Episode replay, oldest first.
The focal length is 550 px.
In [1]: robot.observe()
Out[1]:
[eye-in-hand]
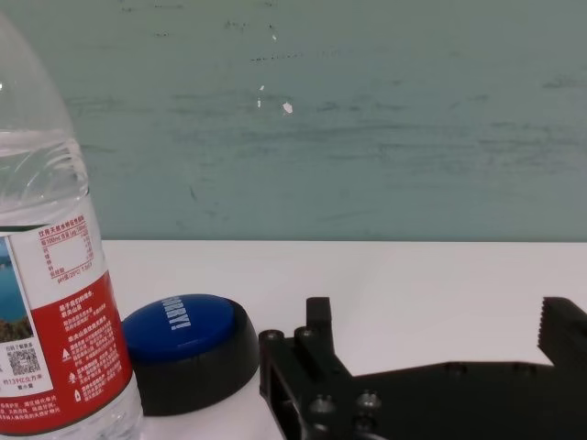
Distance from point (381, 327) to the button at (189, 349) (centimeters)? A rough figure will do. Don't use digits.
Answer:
Thirteen centimetres.
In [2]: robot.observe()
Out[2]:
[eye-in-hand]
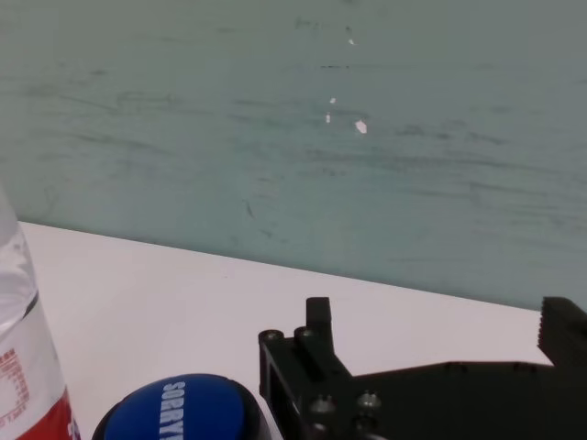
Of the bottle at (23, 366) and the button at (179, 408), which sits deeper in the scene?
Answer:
The button.
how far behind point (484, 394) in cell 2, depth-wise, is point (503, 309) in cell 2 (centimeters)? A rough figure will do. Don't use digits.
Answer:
Twenty-eight centimetres.
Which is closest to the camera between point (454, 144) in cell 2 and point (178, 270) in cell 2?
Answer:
Point (454, 144) in cell 2.
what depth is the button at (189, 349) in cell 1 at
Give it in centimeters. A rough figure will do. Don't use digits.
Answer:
Twenty-nine centimetres.
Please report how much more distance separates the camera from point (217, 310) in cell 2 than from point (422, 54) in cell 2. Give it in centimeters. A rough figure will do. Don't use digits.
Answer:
Six centimetres.
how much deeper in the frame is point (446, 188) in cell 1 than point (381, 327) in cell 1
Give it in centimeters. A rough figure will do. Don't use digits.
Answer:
Eleven centimetres.
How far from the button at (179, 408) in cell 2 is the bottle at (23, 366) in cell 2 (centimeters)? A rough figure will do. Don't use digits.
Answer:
Ten centimetres.
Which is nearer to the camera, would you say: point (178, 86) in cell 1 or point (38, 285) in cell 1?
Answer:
Point (38, 285) in cell 1.
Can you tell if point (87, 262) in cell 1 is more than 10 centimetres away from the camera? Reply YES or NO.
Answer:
YES.
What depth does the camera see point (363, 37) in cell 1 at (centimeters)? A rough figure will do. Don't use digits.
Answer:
Forty-five centimetres.
